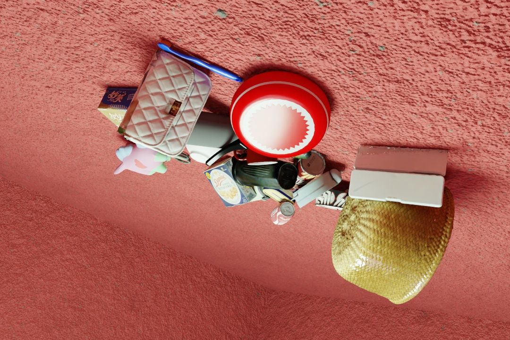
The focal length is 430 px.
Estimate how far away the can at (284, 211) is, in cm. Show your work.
Edge pixels: (271, 213), (294, 212)
True span parallel to the image plane ≈ 6.9 cm
Apparent span = √((294 - 271)² + (213 - 212)²) = 23 px
Distance from the camera = focal length · true span / apparent span = 430 · 6.9 / 23 = 129.0 cm
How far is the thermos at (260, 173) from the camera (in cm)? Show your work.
Edge pixels: (231, 171), (297, 176)
True span parallel to the image plane ≈ 17.9 cm
Apparent span = √((297 - 231)² + (176 - 171)²) = 66 px
Distance from the camera = focal length · true span / apparent span = 430 · 17.9 / 66 = 116.6 cm
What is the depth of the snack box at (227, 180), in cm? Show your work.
Edge pixels: (217, 163), (244, 203)
True span parallel to the image plane ≈ 15.3 cm
Apparent span = √((244 - 217)² + (203 - 163)²) = 48 px
Distance from the camera = focal length · true span / apparent span = 430 · 15.3 / 48 = 137.1 cm
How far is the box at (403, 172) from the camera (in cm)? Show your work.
Edge pixels: (351, 171), (444, 182)
True span parallel to the image plane ≈ 20.5 cm
Apparent span = √((444 - 351)² + (182 - 171)²) = 94 px
Distance from the camera = focal length · true span / apparent span = 430 · 20.5 / 94 = 93.8 cm
